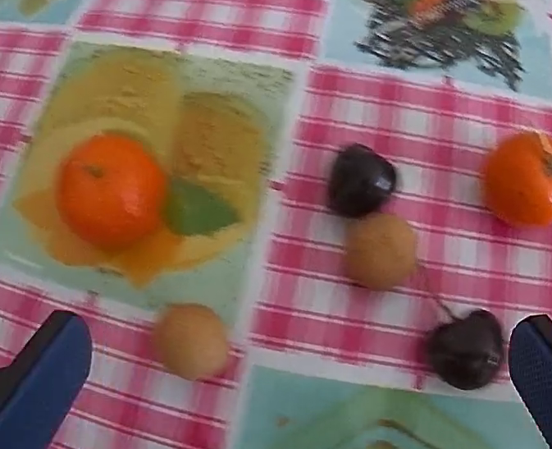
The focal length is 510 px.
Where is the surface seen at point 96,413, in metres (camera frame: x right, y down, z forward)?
(-0.065, 0.070, 0.167)

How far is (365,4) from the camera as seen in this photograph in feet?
0.75

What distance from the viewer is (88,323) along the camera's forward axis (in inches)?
7.06

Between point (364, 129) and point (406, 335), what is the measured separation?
0.09 m

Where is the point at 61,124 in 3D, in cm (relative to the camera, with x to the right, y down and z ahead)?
(-9.8, -4.3, 21.0)

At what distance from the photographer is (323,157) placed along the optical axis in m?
0.20

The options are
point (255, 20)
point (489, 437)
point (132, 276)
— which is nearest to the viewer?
point (489, 437)

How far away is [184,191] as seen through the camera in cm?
19.7

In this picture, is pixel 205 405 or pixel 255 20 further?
pixel 255 20

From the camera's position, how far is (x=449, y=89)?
0.683 feet

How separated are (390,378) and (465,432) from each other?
0.113ft

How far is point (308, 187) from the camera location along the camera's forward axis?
195 millimetres

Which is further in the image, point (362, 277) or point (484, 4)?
point (484, 4)

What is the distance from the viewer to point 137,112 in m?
0.21

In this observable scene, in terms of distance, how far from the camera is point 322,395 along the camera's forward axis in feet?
0.55

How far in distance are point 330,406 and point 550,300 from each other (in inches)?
3.68

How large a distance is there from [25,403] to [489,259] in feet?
0.54

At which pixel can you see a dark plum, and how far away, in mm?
(466, 347), 154 mm
